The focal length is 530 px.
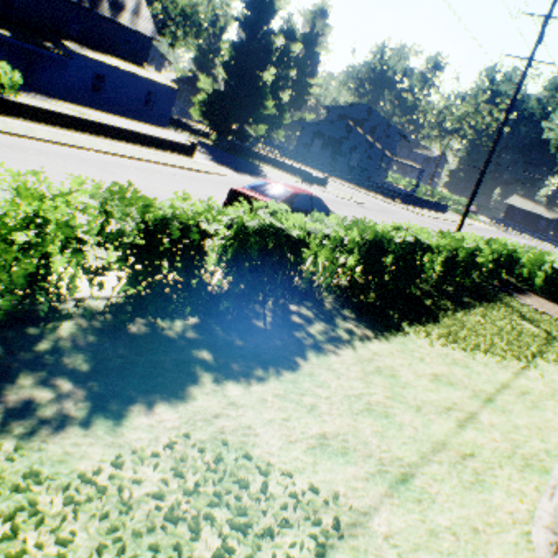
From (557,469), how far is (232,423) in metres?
4.91

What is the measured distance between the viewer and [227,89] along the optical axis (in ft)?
144

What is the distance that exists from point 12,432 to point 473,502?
16.0ft

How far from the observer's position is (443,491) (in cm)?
617

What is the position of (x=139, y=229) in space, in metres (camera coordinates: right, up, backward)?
(-1.74, 0.64, -6.57)

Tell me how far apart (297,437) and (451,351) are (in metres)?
6.27

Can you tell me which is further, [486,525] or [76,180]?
[76,180]

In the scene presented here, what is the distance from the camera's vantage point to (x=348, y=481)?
5.72 metres

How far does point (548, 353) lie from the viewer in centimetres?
1426

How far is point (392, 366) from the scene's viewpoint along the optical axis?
30.7ft

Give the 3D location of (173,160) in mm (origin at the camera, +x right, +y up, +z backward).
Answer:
(-5012, 5730, -24891)

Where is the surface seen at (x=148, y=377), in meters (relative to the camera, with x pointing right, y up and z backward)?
(-1.51, -1.13, -6.30)

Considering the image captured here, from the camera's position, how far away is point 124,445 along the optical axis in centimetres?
507

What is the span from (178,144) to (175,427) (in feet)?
79.2

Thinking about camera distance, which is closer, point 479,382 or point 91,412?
point 91,412

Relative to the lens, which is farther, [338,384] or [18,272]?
[338,384]

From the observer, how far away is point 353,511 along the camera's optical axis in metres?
5.30

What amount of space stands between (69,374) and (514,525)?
514cm

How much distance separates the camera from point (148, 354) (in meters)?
6.81

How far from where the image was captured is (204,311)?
28.8 ft

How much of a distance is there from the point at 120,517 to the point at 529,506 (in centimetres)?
488

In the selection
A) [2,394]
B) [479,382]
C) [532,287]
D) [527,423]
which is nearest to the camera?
[2,394]

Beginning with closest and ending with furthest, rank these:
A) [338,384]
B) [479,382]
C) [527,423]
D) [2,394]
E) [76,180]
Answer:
[2,394] < [76,180] < [338,384] < [527,423] < [479,382]
